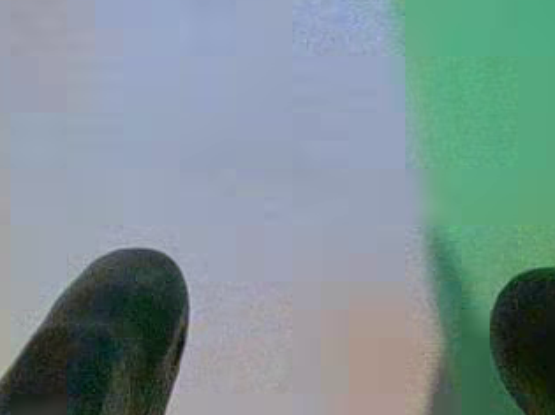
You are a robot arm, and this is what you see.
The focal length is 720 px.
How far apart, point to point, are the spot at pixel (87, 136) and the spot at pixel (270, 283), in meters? Looks like 0.07 m.
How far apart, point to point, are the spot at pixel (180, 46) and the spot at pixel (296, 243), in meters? Looks like 0.06 m.
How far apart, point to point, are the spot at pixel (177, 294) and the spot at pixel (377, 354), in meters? Looks like 0.12 m.
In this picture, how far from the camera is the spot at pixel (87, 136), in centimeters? I'd estimate 23 cm.
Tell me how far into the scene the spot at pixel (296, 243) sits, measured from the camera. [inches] I'd estimate 8 in.
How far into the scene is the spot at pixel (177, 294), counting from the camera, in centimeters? I'd say 10 cm.
